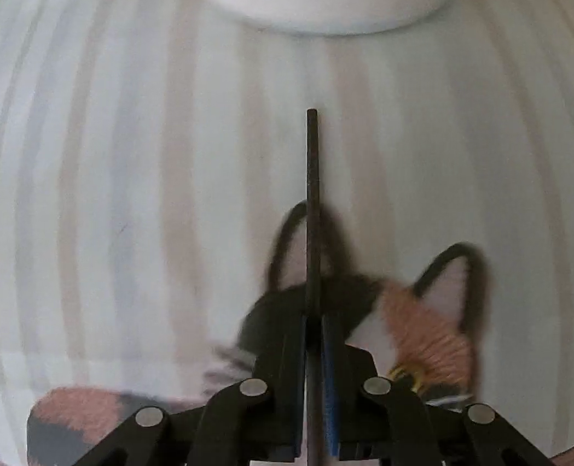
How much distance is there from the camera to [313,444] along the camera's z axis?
0.369 ft

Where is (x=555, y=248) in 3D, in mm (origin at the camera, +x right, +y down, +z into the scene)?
(122, 7, 118)

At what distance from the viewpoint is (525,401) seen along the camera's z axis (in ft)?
0.366

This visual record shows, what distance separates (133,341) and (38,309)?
0.187ft

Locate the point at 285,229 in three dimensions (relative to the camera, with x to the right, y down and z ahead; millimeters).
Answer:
(-1, -1, 128)

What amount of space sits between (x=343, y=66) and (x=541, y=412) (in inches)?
7.46

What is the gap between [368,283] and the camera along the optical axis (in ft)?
0.409

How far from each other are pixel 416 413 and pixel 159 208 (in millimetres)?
114

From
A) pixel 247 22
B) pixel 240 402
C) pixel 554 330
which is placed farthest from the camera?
pixel 247 22

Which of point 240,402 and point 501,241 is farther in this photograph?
point 501,241

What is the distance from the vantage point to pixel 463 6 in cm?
13.5

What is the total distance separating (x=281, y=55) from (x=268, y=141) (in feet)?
0.140

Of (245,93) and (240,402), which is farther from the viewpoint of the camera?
(245,93)

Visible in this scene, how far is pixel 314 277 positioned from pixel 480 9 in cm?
17.4

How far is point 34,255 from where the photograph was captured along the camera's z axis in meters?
0.129

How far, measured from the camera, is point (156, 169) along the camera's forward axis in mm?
130

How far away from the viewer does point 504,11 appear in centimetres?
13.5

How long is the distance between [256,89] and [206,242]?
6.8 centimetres

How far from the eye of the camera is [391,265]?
4.92 inches

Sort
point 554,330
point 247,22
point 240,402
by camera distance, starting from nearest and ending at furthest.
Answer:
point 240,402 → point 554,330 → point 247,22

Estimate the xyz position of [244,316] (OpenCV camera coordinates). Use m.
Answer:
(-0.017, 0.032, 0.125)

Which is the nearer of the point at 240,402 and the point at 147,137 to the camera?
the point at 240,402

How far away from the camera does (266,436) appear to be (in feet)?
0.203
